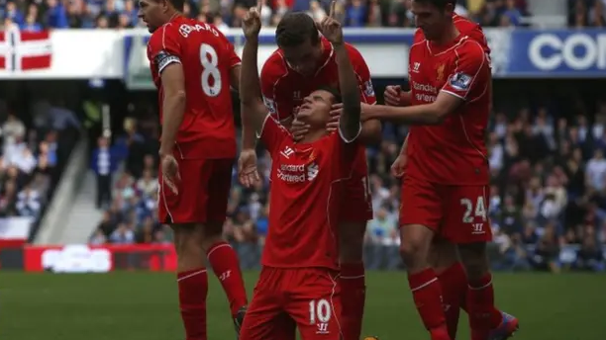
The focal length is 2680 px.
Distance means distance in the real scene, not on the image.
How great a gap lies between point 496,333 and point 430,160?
175 cm

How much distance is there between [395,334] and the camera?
21967mm

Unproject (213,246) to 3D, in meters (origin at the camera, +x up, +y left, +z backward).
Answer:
(-0.51, 0.60, -17.83)

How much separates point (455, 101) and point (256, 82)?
1.53 m

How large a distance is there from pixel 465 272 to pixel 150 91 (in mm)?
41001

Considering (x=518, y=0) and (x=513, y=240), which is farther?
(x=518, y=0)

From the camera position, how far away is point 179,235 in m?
17.6

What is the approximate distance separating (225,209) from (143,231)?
29870mm

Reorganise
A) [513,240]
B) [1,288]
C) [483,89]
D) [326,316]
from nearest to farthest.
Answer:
1. [326,316]
2. [483,89]
3. [1,288]
4. [513,240]

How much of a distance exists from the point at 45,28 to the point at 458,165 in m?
37.6

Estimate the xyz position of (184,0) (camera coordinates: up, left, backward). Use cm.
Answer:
(115, 80, -1817)

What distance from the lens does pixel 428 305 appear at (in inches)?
651

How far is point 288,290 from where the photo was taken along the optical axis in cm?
1406

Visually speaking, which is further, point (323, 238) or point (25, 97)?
point (25, 97)

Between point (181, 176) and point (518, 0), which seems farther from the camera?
point (518, 0)

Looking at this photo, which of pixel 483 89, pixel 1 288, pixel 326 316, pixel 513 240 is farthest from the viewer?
pixel 513 240

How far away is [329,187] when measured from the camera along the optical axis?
14.4m

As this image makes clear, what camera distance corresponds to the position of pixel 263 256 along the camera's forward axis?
14.5 m

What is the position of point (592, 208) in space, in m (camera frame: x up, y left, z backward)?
(-0.68, -5.13, -47.40)

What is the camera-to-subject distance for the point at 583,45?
53.4 meters

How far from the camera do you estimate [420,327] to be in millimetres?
23264

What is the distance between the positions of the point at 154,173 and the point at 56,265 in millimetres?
6118

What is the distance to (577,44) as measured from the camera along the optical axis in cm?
5340
